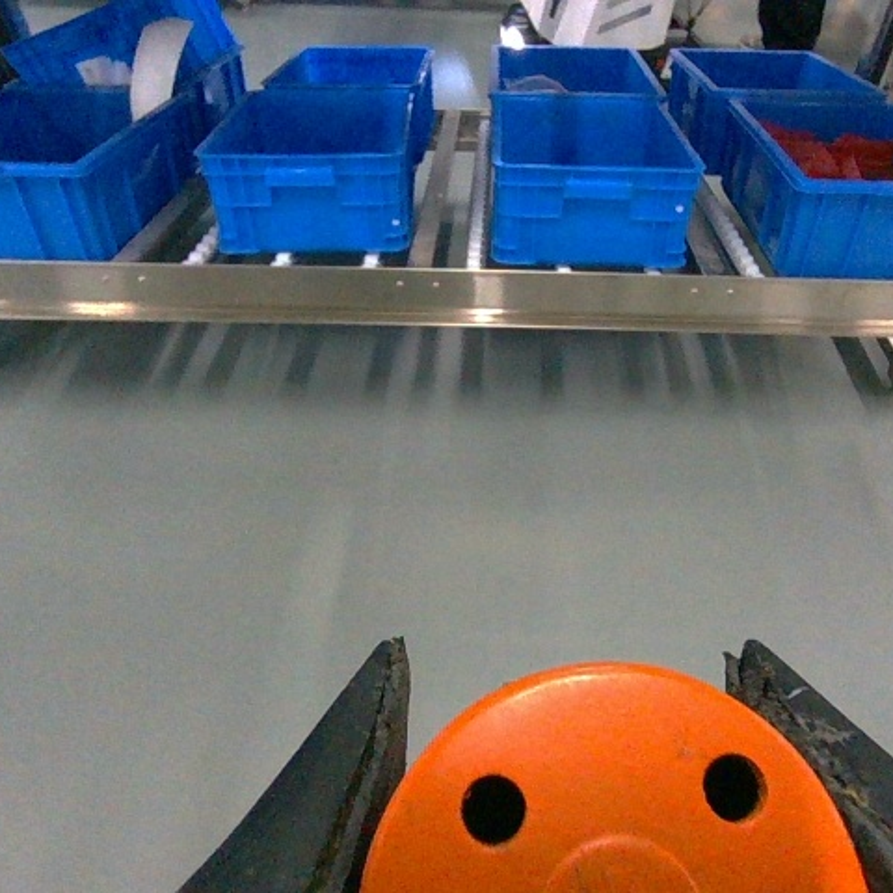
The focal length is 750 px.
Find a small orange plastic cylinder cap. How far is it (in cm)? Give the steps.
Position in the image: (594, 776)
Endpoints: (404, 778), (815, 778)
Size in the image = 815 - 404 = 411 px
Actual size ≈ 3.8 cm
Distance from the camera = focal length * actual size / size in the image = 750 * 3.8 / 411 = 6.9 cm
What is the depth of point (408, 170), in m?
1.281
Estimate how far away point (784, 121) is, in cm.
150.8
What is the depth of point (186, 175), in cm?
147.3
